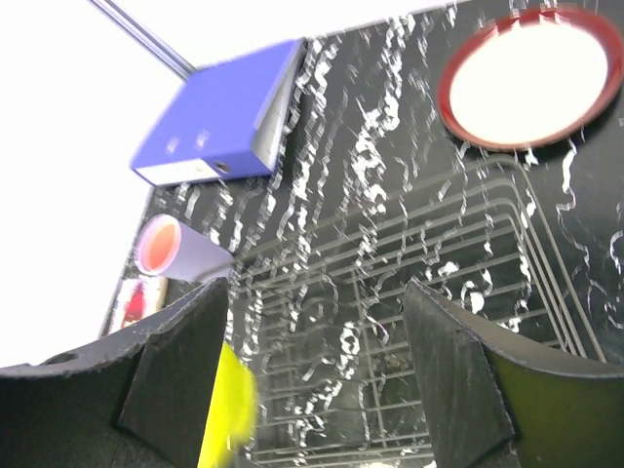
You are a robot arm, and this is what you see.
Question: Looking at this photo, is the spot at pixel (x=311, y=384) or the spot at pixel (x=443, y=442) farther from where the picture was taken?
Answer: The spot at pixel (x=311, y=384).

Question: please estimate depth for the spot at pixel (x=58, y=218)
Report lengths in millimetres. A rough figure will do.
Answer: 693 millimeters.

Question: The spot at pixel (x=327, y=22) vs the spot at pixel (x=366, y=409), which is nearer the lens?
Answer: The spot at pixel (x=366, y=409).

